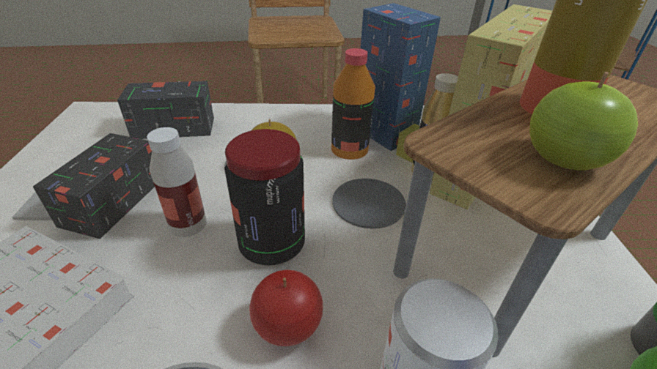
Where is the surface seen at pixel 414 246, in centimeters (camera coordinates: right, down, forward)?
(8.8, 6.3, 39.1)

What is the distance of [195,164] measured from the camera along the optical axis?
576mm

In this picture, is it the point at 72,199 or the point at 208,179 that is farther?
the point at 208,179

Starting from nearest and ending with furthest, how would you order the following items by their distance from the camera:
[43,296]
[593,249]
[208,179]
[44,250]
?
[43,296]
[44,250]
[593,249]
[208,179]

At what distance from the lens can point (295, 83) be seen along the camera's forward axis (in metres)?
2.469

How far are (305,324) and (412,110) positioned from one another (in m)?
0.388

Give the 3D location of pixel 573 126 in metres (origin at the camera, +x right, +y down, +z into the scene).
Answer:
(0.160, -0.038, 0.250)

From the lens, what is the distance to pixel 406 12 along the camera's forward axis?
1.761 feet

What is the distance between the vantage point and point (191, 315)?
37.8 cm

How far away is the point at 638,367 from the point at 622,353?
0.217 ft

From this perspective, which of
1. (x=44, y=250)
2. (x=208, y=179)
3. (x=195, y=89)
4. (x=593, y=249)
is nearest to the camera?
(x=44, y=250)

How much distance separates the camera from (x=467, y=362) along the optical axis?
0.224 m

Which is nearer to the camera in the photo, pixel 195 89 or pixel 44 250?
pixel 44 250

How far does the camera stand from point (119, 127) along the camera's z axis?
65.4 centimetres

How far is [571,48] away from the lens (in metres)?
0.305

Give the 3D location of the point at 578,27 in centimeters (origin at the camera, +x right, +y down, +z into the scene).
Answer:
(19.3, -12.1, 29.6)

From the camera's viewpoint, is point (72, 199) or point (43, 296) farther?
point (72, 199)

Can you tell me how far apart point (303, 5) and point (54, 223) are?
1836mm

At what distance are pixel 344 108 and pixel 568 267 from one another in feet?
1.119

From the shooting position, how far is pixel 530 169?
0.926 feet

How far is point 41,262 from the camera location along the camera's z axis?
1.268 ft

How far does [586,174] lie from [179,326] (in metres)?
0.372

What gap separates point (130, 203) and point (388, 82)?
392mm
